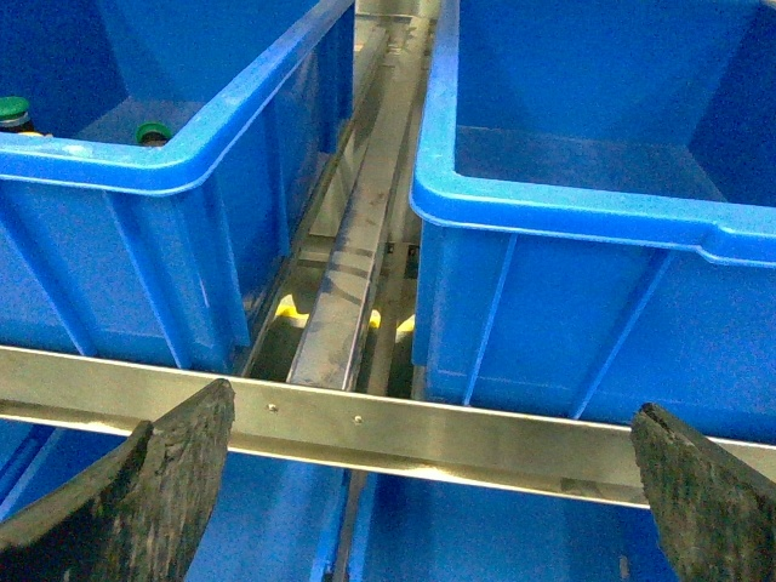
**Distance of the metal crossbar at x=303, y=412 from the gripper fingertips? Use a full sentence.**
The separation between the fingertips and the metal crossbar at x=303, y=412 measures 0.198 metres.

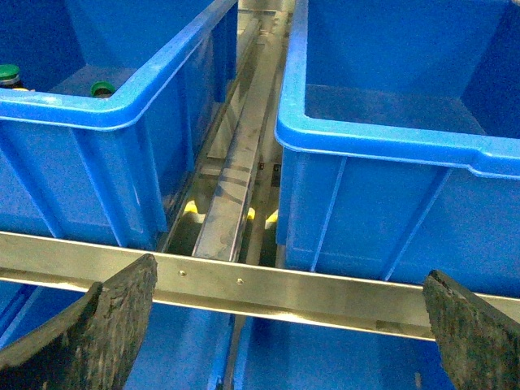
**Distance of the metal crossbar at x=325, y=288 from the gripper fingertips? Use a full sentence.**
The separation between the fingertips and the metal crossbar at x=325, y=288 measures 0.184 metres.

